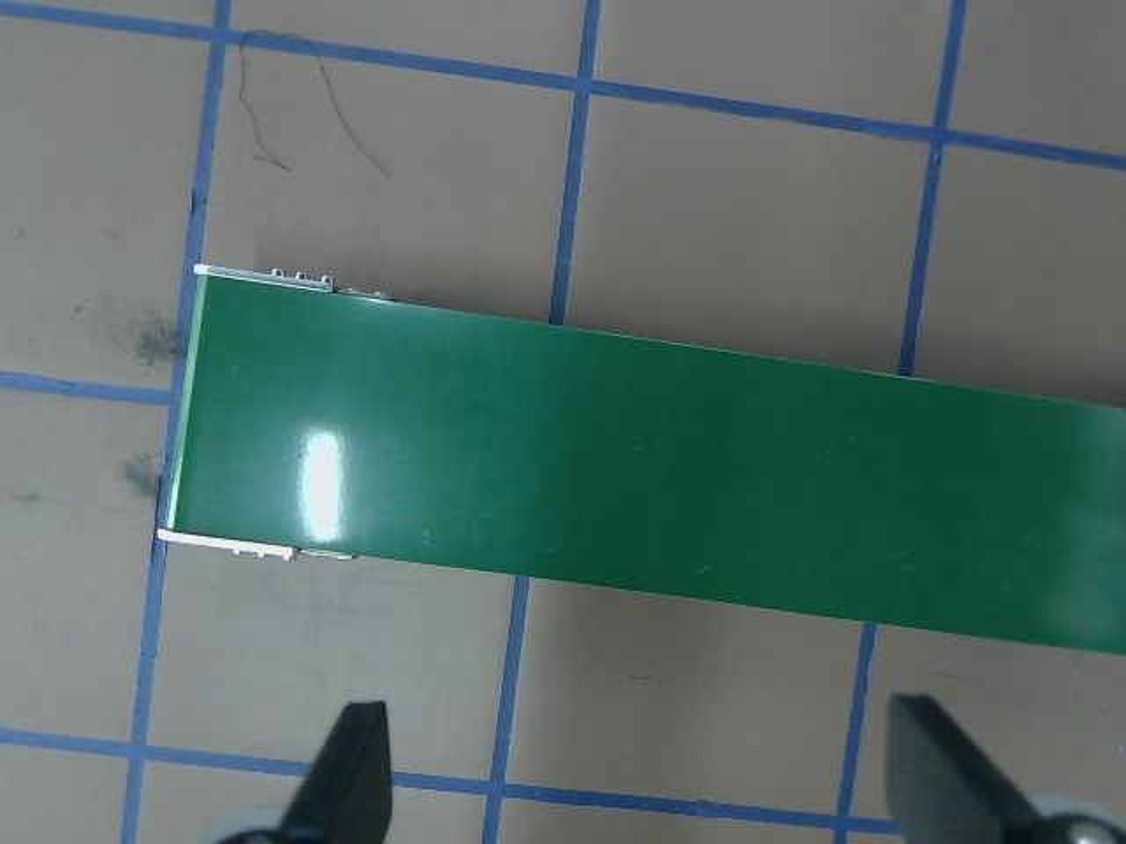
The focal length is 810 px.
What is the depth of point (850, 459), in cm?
47.9
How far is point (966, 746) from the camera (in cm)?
12.6
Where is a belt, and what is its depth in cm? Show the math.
Pixel: (651, 465)
Opposite edges: (645, 591), (676, 345)
Size in pixels = √((676 − 645)² + (591 − 345)²) = 248 px
Physical size ≈ 14.5 cm
Depth = focal length × physical size ÷ size in pixels = 810 × 14.5 ÷ 248 = 47.4 cm
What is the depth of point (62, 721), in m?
0.538
